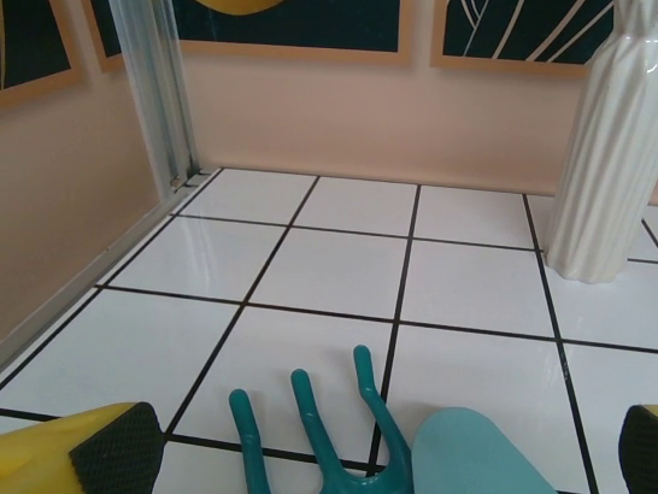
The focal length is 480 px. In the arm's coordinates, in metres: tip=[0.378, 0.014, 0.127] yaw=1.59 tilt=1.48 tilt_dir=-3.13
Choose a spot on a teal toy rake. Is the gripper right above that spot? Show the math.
Teal toy rake: pixel (324, 464)
Going straight down, the gripper lands: below the picture
Error right in the picture ≈ -0.024 m
Error up in the picture ≈ 0.066 m
Picture right, in the arm's axes = (cos(yaw), sin(yaw)) = (cos(1.59), sin(1.59)) = (-0.019, 1.000)
Picture up, in the arm's axes = (-sin(yaw), cos(yaw)) = (-1.000, -0.019)
Move = error right × picture right + error up × picture up = -0.024 × (-0.019, 1.000) + 0.066 × (-1.000, -0.019) = (-0.066, -0.025) m
New position = tip + move = (0.378, 0.014) + (-0.066, -0.025) = (0.312, -0.011) m
Distance to move = √((-0.066)² + (-0.025)²) = 0.071 m
Lined up (within 0.02 m)? 0.071 ≥ 0.02, so no
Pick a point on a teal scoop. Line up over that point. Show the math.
Teal scoop: pixel (482, 480)
Going straight down, the gripper lands: below the picture
Error right in the picture ≈ 0.042 m
Error up in the picture ≈ 0.053 m
Picture right, in the arm's axes = (cos(yaw), sin(yaw)) = (cos(1.59), sin(1.59)) = (-0.019, 1.000)
Picture up, in the arm's axes = (-sin(yaw), cos(yaw)) = (-1.000, -0.019)
Move = error right × picture right + error up × picture up = 0.042 × (-0.019, 1.000) + 0.053 × (-1.000, -0.019) = (-0.054, 0.041) m
New position = tip + move = (0.378, 0.014) + (-0.054, 0.041) = (0.324, 0.055) m
Distance to move = √((-0.054)² + 0.041²) = 0.068 m
Lined up before moving (within 0.02 m)? 0.068 ≥ 0.02, so no
